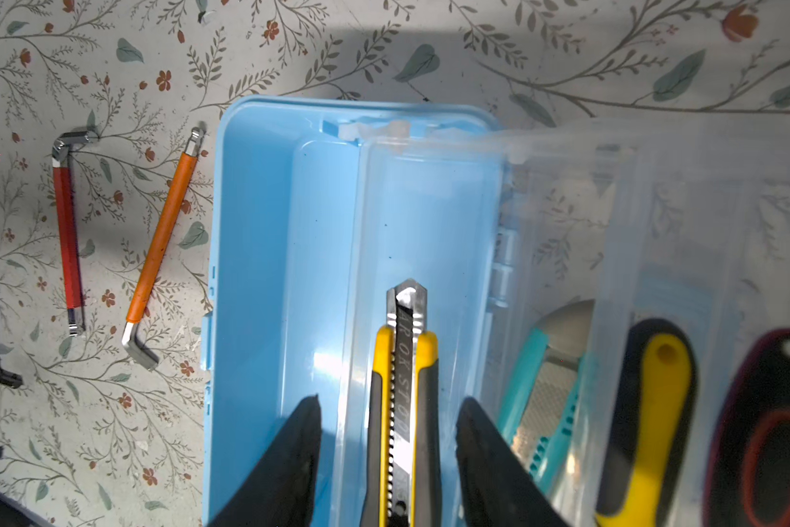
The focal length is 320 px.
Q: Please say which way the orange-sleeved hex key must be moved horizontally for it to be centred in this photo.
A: right
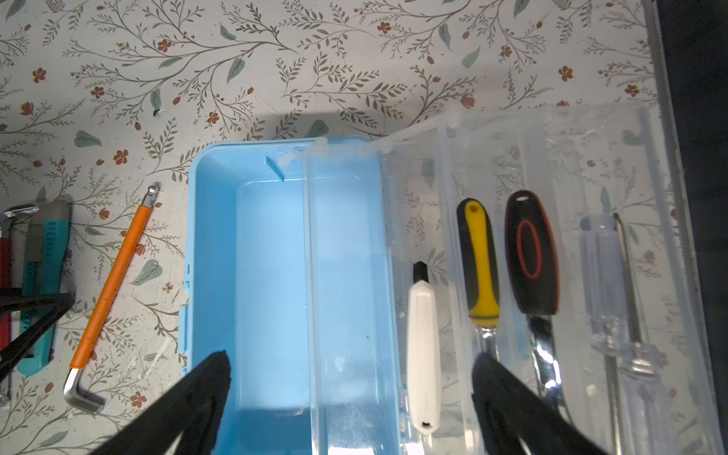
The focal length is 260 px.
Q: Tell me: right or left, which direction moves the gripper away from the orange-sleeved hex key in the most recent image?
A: right
